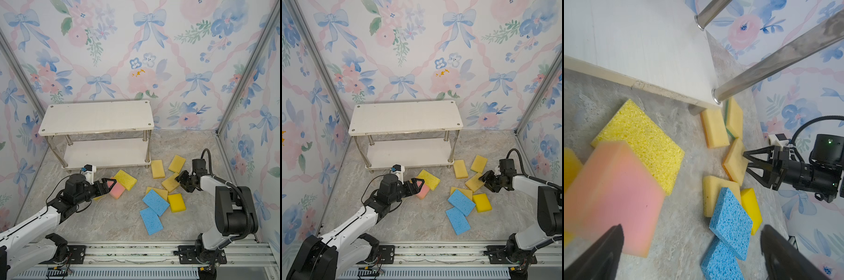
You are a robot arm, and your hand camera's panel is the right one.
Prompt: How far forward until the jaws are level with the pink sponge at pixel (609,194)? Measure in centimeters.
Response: 3.5 centimeters.

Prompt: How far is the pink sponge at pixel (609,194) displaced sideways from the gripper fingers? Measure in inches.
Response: Left 2.5 inches.

